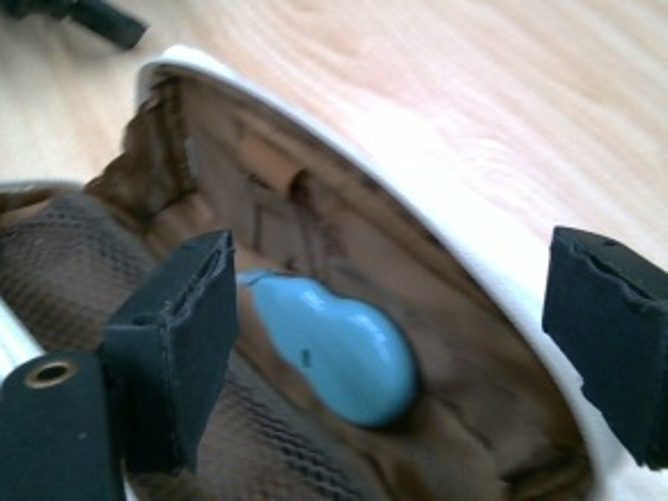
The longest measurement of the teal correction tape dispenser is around 2.9 inches.
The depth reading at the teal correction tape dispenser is 7.7 inches.
